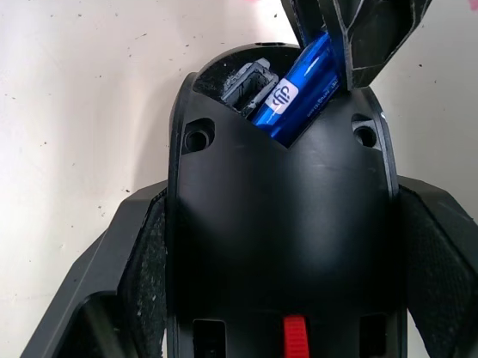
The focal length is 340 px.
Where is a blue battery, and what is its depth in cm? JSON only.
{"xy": [300, 95], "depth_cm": 8.7}
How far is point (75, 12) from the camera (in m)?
0.130
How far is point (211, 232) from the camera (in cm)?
8.0
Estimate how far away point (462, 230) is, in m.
0.065
